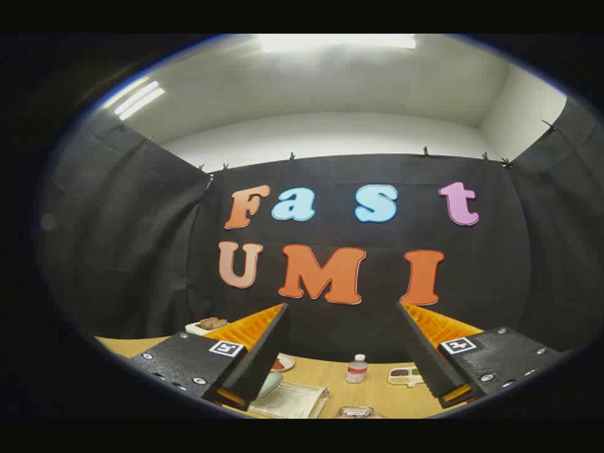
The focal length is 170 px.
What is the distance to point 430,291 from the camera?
20.74 inches

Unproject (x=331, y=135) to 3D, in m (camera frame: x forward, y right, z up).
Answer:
(1.074, 0.183, 0.623)

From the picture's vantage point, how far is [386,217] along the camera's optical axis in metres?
0.67

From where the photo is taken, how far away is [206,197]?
1077mm

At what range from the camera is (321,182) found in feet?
2.72

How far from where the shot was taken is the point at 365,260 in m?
0.66

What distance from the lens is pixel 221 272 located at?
2.968ft

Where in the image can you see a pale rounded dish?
(270,382)

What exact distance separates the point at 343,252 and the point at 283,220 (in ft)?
1.08

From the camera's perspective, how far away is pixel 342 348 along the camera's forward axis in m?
0.58

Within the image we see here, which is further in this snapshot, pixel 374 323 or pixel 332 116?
pixel 332 116

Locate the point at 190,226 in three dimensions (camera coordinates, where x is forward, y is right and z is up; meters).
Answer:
(0.975, -0.722, 0.012)

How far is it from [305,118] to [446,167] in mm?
1049

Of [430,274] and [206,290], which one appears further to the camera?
[206,290]

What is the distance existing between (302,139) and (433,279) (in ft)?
3.71

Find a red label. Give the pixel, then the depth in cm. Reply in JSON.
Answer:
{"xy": [357, 371], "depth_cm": 40.7}

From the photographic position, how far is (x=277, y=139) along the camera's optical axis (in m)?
1.19

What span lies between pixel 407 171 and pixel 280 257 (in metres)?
0.73

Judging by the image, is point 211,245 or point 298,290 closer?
point 298,290
